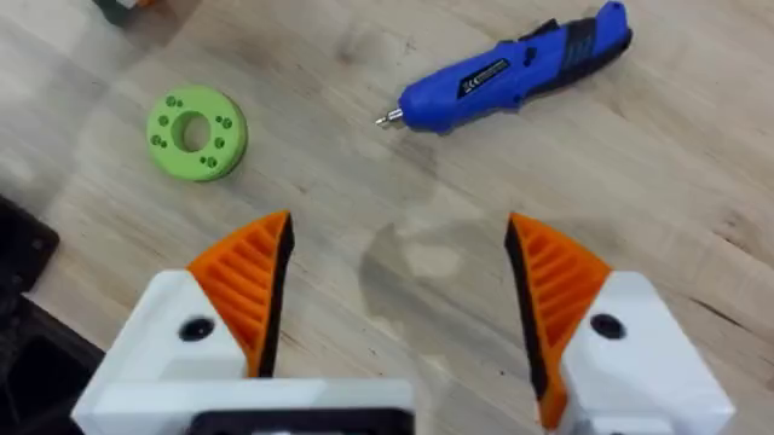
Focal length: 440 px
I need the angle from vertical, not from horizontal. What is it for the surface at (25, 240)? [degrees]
76
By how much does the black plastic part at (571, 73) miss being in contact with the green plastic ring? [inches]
10
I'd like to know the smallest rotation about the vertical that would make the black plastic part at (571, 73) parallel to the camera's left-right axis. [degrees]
26
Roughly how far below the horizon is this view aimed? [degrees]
85
